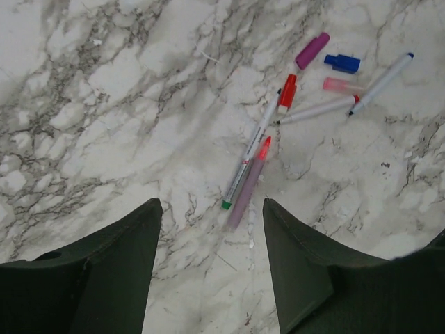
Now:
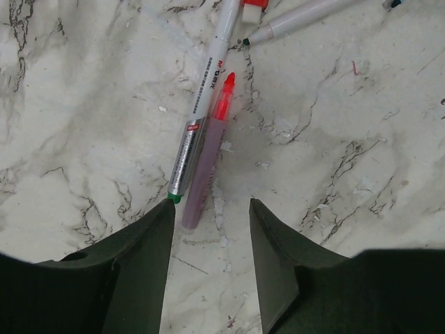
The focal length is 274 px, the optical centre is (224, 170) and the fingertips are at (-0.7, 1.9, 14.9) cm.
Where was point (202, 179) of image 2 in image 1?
[245, 196]
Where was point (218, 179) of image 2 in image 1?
[253, 198]
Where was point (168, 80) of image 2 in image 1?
[234, 137]
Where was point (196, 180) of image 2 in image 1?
[241, 196]
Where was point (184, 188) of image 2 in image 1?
[233, 200]
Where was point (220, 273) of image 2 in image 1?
[246, 271]
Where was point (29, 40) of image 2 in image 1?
[165, 109]
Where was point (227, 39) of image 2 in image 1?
[268, 119]
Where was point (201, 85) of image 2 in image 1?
[253, 140]
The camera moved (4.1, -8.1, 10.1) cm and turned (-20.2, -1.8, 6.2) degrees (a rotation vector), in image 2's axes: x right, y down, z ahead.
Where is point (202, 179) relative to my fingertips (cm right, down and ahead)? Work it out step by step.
Same point in image 1: (245, 196)
Lens distortion: small
With the camera's turn undone = (245, 196) rotated by (20.2, 1.8, -6.2) degrees = (252, 95)
Disparity in y = 95 - 179 = -84 px
Pixels from centre = 95 - 170 = -75 px
Depth = (focal length * move down - pixels from centre * move ahead) / disparity = (274 * (-8.1) - (-75) * 10.1) / (-84) = (-2219.4 - (-757.5)) / (-84) = -1461.9 / (-84) = 17.4 cm
Right of the camera = (x - centre x) * depth / focal length = (202 - 224) * 17.4 / 274 = -1.4 cm
Down from the camera = (y - centre y) * depth / focal length = (179 - 170) * 17.4 / 274 = 0.6 cm
Offset = (right, down, depth) - fingertips = (-1.4, 0.6, 17.4) - (-0.7, 1.9, 14.9) = (-0.7, -1.3, 2.5) cm
Between the fingers? no
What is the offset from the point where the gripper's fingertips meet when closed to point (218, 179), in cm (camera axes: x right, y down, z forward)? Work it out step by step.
Same point in image 1: (253, 198)
Lens distortion: small
With the camera's turn undone = (253, 198) rotated by (20.2, 1.8, -6.2) degrees = (260, 96)
Disparity in y = 96 - 179 = -83 px
Pixels from centre = 96 - 170 = -74 px
Depth = (focal length * move down - pixels from centre * move ahead) / disparity = (274 * (-8.1) - (-74) * 10.1) / (-83) = (-2219.4 - (-747.4)) / (-83) = -1472 / (-83) = 17.7 cm
Right of the camera = (x - centre x) * depth / focal length = (218 - 224) * 17.7 / 274 = -0.4 cm
Down from the camera = (y - centre y) * depth / focal length = (179 - 170) * 17.7 / 274 = 0.6 cm
Offset = (right, down, depth) - fingertips = (-0.4, 0.6, 17.7) - (-0.7, 1.9, 14.9) = (0.3, -1.3, 2.8) cm
Between the fingers? no
